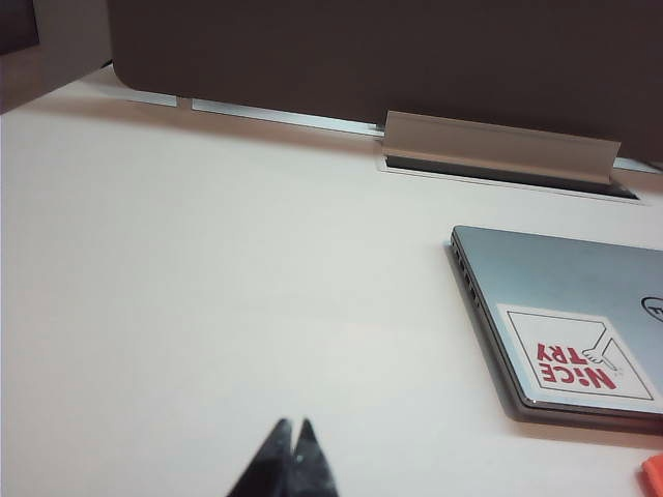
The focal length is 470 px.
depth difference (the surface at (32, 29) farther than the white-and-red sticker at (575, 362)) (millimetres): 3089
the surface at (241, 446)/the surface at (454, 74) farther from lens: surface at (454, 74)
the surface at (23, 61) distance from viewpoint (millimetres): 3442
